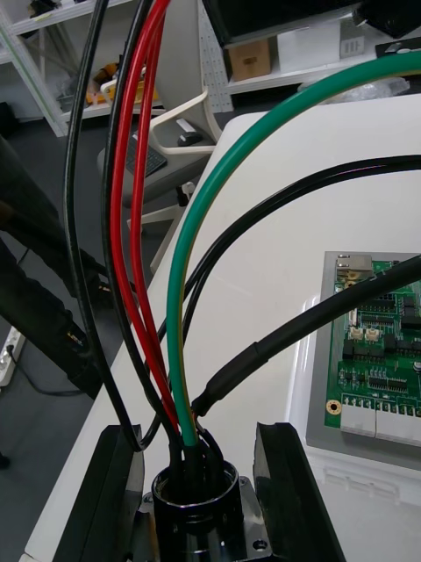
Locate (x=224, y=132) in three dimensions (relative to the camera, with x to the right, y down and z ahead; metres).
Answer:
(0.039, -0.353, 0.820)

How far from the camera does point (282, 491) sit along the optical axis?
7.0 centimetres

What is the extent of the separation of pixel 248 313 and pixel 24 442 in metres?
1.334

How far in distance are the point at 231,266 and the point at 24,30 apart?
319.6 centimetres

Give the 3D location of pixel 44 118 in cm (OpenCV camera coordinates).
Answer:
(-174.7, -173.0, 364.8)

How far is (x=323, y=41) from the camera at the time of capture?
7.106ft

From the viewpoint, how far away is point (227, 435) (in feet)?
1.203

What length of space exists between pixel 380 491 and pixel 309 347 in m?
0.191

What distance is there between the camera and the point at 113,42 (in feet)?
8.727

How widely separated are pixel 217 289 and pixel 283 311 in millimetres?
102

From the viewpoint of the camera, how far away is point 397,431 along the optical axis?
7.54 inches

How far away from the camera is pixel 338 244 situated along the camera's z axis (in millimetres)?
500

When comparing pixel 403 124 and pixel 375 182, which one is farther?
pixel 403 124

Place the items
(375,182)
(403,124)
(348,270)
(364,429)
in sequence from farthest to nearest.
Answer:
1. (403,124)
2. (375,182)
3. (348,270)
4. (364,429)

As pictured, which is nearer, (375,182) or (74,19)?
(375,182)

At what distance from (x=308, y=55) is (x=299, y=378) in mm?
2504

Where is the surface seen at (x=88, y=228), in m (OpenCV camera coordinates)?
(-0.732, -0.313, 2.108)

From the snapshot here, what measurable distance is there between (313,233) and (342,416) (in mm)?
364

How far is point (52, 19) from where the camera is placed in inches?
99.48

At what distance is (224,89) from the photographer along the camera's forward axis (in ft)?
7.954

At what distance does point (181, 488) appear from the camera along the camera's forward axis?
0.087m

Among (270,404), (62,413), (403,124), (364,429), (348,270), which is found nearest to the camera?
(364,429)

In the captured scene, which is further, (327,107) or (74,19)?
(74,19)
